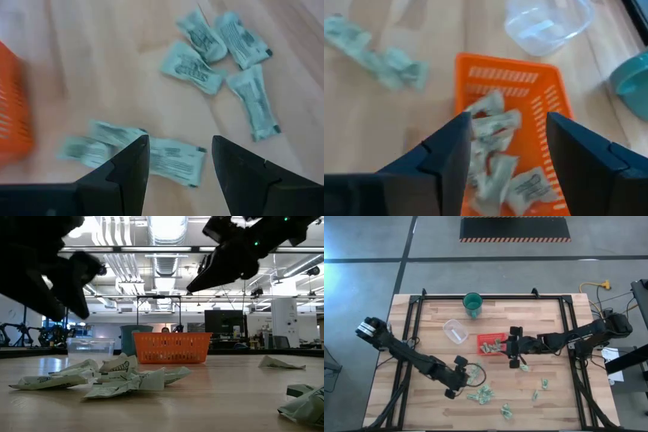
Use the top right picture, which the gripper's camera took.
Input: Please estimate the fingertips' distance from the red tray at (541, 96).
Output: 17.2 cm
